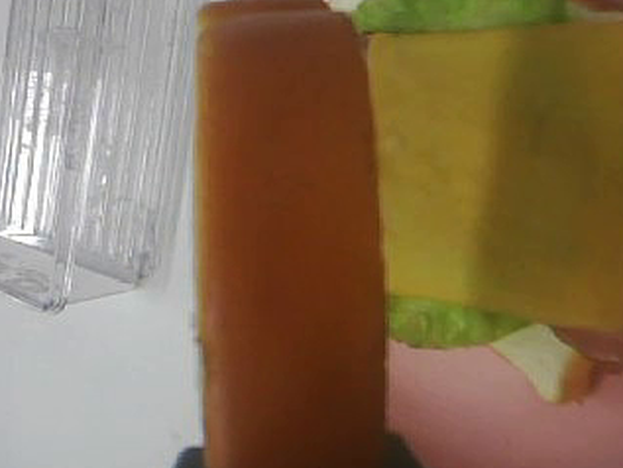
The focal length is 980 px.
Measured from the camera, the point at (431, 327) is 29.5 centimeters away.
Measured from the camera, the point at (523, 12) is 28.0 centimeters away.
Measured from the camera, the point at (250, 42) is 10.0 centimeters away.
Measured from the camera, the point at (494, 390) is 30.5 centimeters away.
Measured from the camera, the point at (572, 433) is 28.6 centimeters away.
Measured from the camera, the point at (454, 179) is 28.0 centimeters away.
